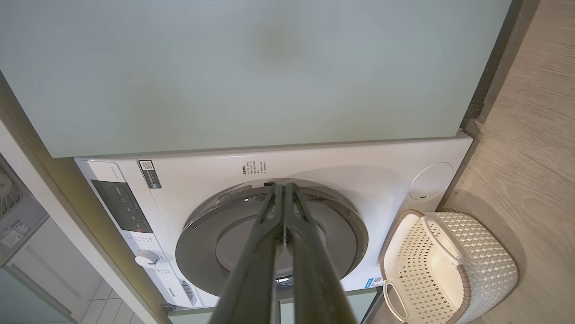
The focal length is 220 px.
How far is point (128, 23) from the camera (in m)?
0.27
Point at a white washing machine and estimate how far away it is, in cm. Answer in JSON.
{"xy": [180, 198], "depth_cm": 43.8}
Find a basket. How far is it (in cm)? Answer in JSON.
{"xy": [444, 244], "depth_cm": 40.2}
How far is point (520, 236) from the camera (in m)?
0.39
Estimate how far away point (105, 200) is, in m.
0.44
